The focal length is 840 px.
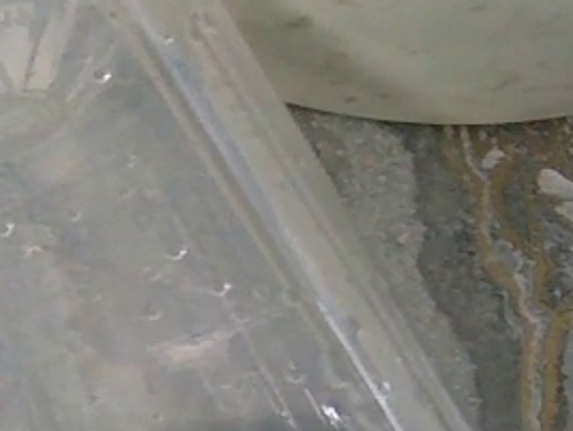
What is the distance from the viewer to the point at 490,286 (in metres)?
0.144

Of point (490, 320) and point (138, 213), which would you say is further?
point (490, 320)

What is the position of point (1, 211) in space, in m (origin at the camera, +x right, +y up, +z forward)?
(-0.030, 0.000, 0.088)

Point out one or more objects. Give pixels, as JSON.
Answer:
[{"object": "smooth clear bottle", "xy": [170, 380]}]

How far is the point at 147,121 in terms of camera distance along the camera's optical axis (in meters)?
0.092

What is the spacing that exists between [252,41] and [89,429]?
6.9 cm

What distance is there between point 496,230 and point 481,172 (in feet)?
0.035

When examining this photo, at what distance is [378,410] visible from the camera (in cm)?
8.4

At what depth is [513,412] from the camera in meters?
0.137

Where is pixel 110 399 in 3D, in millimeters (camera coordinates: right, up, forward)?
(-18, -19, 82)

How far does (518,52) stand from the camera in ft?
0.402

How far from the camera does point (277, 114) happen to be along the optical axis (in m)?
0.095

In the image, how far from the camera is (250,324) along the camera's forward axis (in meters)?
0.085

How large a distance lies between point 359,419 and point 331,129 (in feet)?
0.252

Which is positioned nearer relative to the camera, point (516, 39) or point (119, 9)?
point (119, 9)

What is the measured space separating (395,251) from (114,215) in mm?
68

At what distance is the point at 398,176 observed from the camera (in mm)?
149
